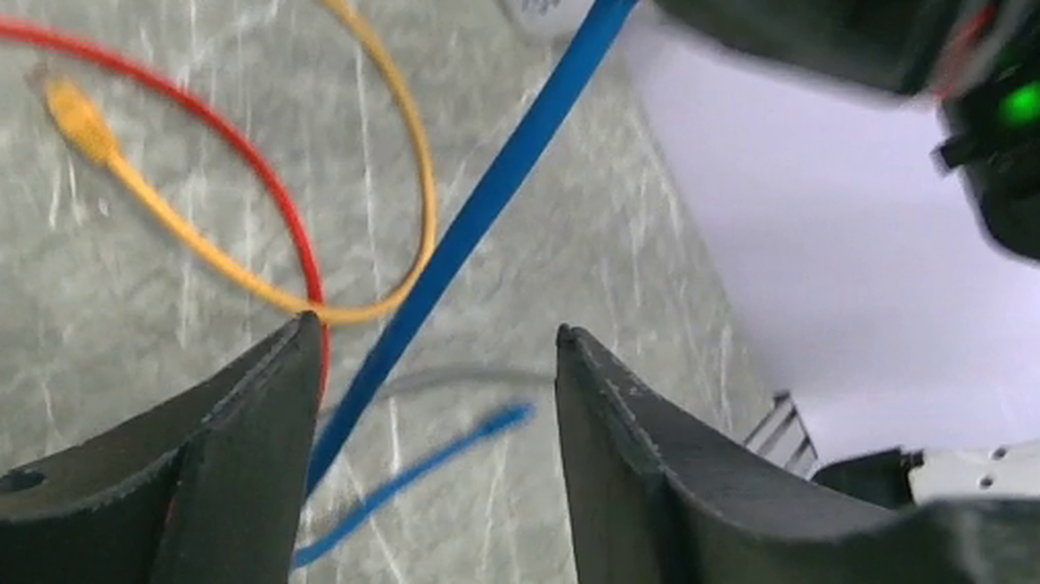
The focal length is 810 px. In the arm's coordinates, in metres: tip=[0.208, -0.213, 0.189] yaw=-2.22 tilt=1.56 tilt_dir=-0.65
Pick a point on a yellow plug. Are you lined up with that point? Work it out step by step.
Yellow plug: pixel (72, 110)
Where the gripper would land if lowered straight down: (28, 538)
Offset right in the image: about -0.043 m, after correcting for the viewing angle (in raw pixels, the point is right of the landing spot)
Offset up in the image: about 0.142 m
Image right, in the arm's axes = (cos(yaw), sin(yaw)) = (cos(-2.22), sin(-2.22)) = (-0.605, -0.797)
Image up, in the arm's axes = (-sin(yaw), cos(yaw)) = (0.797, -0.605)
Move = offset right * image right + offset up * image up = -0.043 * (-0.605, -0.797) + 0.142 * (0.797, -0.605) = (0.139, -0.052) m
New position = tip + move = (0.208, -0.213) + (0.139, -0.052) = (0.347, -0.265) m
Length of the move = sqrt(0.139^2 + (-0.052)^2) = 0.148 m
Lined up (within 0.02 m)? 0.148 >= 0.02, so no
